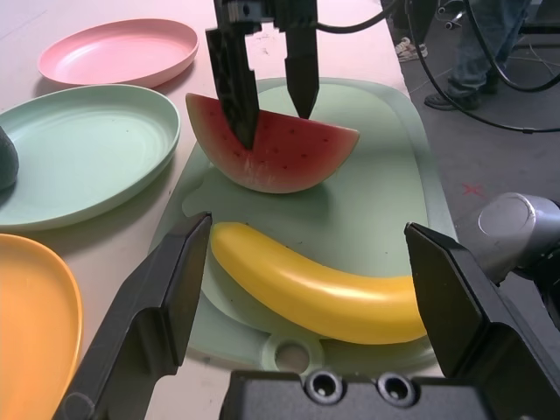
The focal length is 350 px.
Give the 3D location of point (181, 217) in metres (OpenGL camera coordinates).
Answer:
(-0.076, -0.004, -0.268)

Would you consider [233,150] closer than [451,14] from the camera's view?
Yes

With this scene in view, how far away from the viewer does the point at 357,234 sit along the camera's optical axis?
249 mm

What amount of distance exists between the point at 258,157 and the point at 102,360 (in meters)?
0.21

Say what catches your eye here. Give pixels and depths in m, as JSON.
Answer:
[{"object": "pink plate", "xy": [122, 52], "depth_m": 0.479}]

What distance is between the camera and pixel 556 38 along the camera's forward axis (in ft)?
7.54

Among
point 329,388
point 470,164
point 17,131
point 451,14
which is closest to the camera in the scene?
point 329,388

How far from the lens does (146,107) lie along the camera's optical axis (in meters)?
0.36

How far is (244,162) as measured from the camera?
26.8 cm

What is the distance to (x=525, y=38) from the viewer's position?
7.720ft

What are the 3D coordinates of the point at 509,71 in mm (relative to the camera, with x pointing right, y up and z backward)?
(1397, 852, -2067)

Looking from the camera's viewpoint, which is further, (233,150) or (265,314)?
(233,150)

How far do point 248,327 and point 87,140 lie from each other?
0.839ft

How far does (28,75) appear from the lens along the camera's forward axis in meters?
0.45

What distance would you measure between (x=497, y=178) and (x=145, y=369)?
169.3cm

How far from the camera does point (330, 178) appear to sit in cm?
29.1

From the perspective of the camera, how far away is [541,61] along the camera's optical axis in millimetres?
2103

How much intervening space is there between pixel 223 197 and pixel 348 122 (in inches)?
6.04
